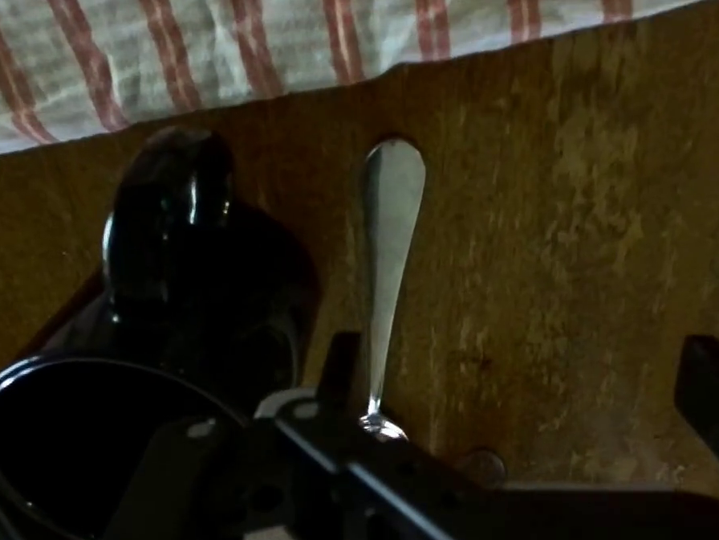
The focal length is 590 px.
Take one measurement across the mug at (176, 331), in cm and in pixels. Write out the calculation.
True size ~ 12.4 cm
Edges: (50, 526), (256, 209)
Size in the image = sqrt((256 - 50)**2 + (526 - 209)**2) = 378 px
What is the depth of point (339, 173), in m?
0.219
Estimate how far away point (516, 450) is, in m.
0.298
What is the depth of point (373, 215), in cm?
22.7
